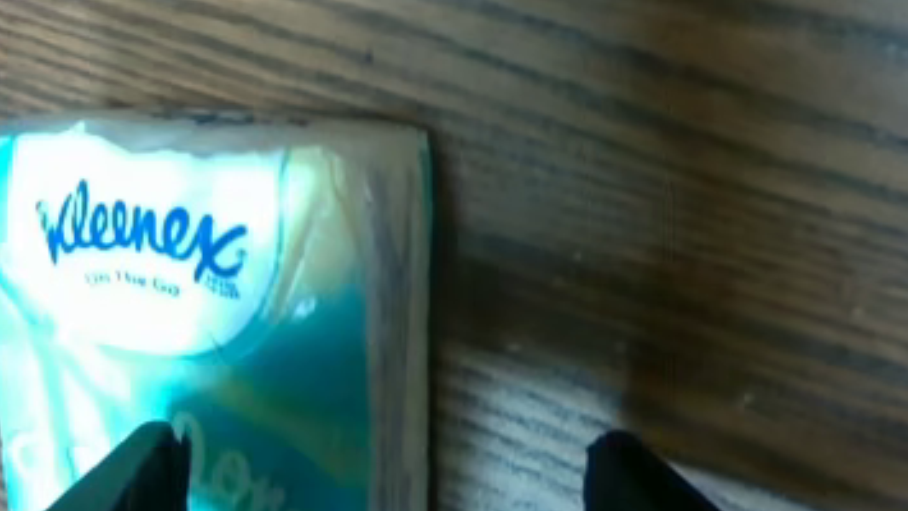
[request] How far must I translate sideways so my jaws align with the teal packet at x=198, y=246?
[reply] Left by 24 mm.
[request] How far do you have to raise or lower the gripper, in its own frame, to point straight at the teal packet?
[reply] Up by 24 mm.
